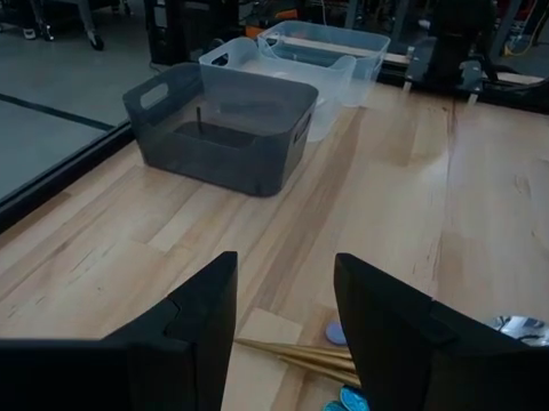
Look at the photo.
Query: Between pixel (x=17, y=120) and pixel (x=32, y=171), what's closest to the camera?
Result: pixel (x=32, y=171)
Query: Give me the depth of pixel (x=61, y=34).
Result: 11 ft
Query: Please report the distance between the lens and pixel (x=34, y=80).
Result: 9 ft
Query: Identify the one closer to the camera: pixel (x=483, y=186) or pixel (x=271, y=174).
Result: pixel (x=271, y=174)
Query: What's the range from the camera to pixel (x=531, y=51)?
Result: 11 ft
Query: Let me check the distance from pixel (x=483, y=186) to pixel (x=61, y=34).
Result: 14 ft
